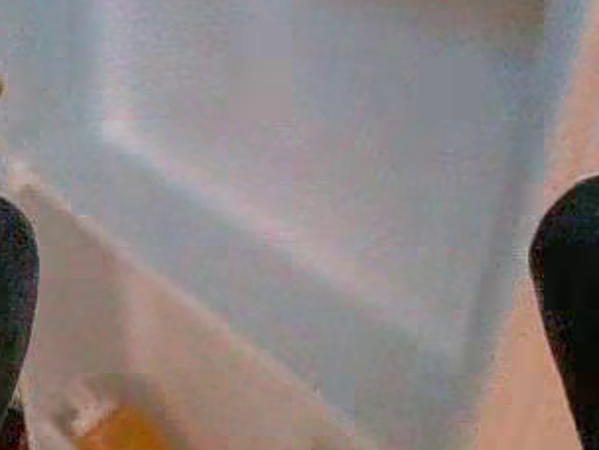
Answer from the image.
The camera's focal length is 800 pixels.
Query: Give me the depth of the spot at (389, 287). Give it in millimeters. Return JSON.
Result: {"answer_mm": 329}
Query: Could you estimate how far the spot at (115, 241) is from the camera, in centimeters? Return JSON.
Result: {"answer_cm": 38.7}
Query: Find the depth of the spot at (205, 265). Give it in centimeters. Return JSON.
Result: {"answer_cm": 36.7}
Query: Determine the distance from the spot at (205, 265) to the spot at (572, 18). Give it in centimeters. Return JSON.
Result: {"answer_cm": 22.3}
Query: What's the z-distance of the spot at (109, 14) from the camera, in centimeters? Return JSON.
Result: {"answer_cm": 39.3}
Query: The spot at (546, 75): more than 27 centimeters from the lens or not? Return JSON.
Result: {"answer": false}
